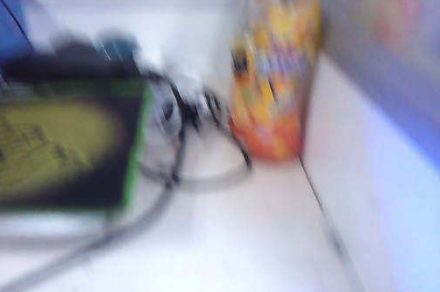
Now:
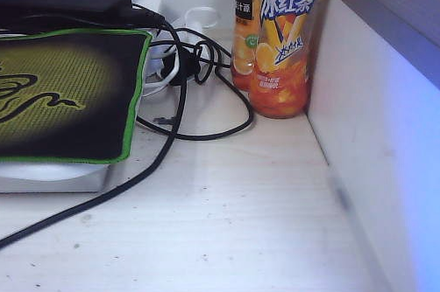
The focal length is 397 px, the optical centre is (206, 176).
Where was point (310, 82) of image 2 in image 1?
[303, 130]
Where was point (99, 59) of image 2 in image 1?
[102, 111]
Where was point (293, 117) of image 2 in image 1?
[287, 162]
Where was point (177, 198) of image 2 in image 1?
[176, 244]
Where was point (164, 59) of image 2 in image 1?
[163, 108]
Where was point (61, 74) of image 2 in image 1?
[66, 125]
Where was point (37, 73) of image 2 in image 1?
[43, 125]
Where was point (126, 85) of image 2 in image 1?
[128, 135]
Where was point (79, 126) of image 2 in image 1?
[82, 176]
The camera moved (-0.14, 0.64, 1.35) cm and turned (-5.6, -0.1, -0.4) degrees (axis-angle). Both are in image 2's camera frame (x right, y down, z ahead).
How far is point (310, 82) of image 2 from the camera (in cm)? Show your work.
In image 1: (303, 130)
Lens distortion: small
Corrected for the turn = (303, 130) rotated by (5.6, 0.1, 0.4) degrees = (306, 91)
Shift in y = 91 - 82 = 9 px, too small to triangulate
Depth by eye ≈ 44.0 cm
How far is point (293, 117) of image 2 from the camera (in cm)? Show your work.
In image 1: (287, 162)
Lens distortion: small
Corrected for the turn = (287, 162) rotated by (5.6, 0.1, 0.4) degrees = (289, 123)
Shift in y = 123 - 117 = 6 px, too small to triangulate
Depth by eye ≈ 45.3 cm
